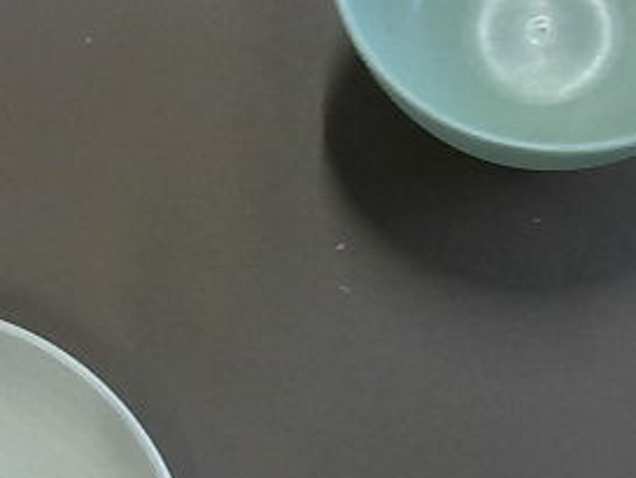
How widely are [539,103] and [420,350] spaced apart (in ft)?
0.290

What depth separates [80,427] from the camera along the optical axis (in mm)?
336

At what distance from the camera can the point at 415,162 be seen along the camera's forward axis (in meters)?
0.362

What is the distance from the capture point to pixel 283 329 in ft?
1.143

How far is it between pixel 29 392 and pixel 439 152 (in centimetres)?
15.4

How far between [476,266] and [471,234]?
1.1 centimetres

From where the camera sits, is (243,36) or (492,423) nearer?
(492,423)

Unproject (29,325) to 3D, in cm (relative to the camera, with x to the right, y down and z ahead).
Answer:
(-9.6, 2.9, 35.9)

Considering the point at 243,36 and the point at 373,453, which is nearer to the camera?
the point at 373,453

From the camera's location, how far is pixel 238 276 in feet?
1.168

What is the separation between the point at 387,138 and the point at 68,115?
0.111m

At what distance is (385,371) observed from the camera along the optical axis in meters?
0.340

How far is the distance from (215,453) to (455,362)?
0.082 metres

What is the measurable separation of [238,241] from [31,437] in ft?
0.303

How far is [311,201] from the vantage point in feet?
1.186

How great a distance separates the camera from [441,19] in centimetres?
36.0

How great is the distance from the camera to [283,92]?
37.5 centimetres

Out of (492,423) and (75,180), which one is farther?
(75,180)

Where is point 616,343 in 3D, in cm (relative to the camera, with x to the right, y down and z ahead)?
(9.3, 3.3, 33.5)

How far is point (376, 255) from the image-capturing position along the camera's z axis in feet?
1.158

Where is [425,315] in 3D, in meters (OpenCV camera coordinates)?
(0.034, 0.025, 0.344)
